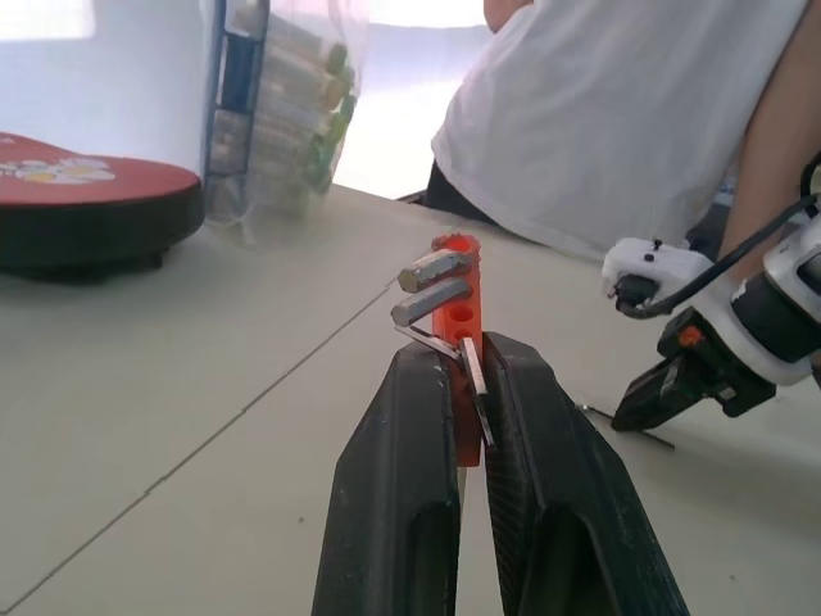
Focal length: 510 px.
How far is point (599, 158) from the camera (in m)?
0.645
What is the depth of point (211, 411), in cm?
30.3
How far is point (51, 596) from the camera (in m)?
0.199
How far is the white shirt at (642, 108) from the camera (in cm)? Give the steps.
True span ~ 32.9 cm
Opposite edges: (495, 37), (734, 152)
Span in pixels = sqrt((734 - 495)**2 + (152 - 37)**2) = 265 px
Depth = focal length * true span / span in pixels = 510 * 32.9 / 265 = 63.3 cm
